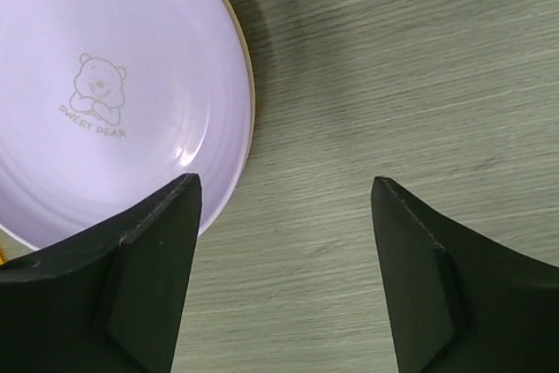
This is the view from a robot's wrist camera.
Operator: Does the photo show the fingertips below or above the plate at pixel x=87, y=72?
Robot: Below.
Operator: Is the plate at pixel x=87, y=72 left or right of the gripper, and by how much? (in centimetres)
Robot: 11.2cm to the left.
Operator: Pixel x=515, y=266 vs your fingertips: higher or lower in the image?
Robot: Lower.
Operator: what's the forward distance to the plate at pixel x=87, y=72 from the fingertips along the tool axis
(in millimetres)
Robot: 102mm.
